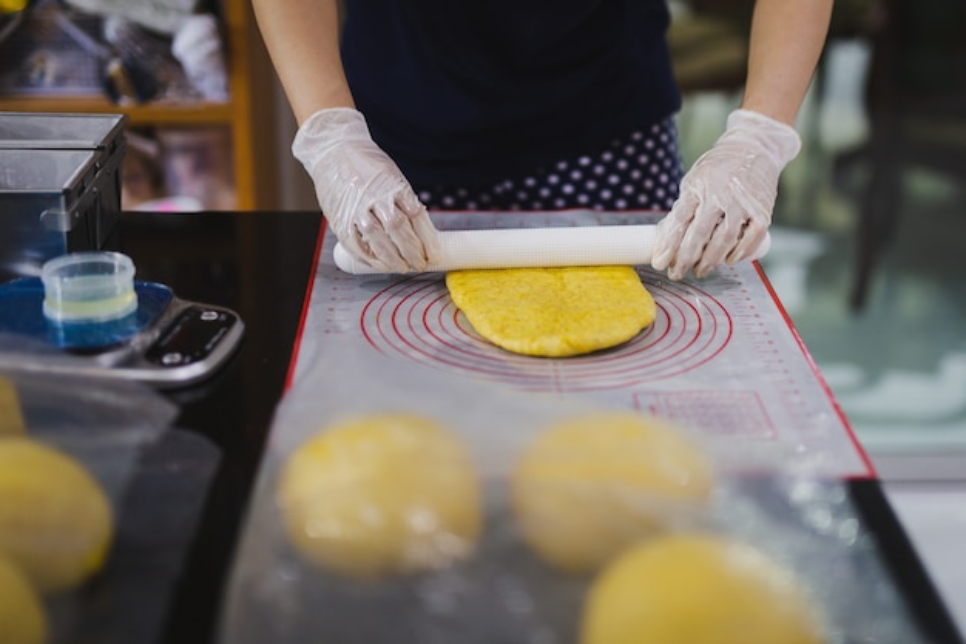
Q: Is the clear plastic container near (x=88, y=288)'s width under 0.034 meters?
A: No
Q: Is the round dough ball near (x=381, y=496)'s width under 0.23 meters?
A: Yes
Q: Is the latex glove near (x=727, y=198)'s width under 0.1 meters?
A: Yes
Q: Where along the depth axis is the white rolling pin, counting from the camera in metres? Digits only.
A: 1.38
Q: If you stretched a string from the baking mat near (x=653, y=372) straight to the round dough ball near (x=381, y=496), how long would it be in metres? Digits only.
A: 0.31
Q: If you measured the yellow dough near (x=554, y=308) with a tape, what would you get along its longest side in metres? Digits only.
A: 0.17
